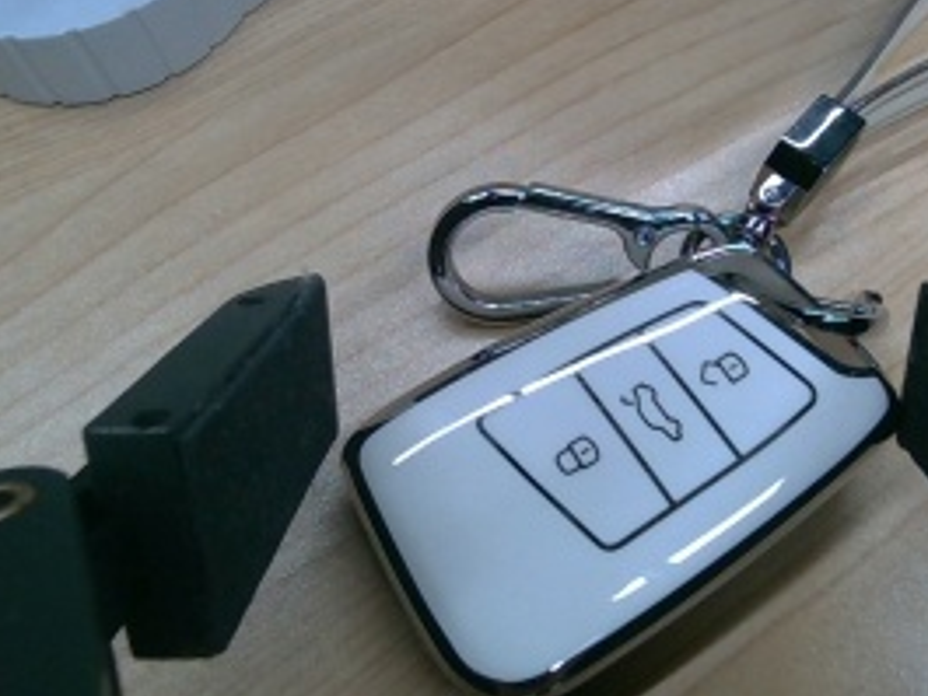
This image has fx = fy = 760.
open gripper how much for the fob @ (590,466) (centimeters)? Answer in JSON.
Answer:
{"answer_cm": 3.7}
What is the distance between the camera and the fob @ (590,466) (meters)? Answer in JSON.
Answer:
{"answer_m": 0.092}
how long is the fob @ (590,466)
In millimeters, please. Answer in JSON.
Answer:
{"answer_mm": 61}
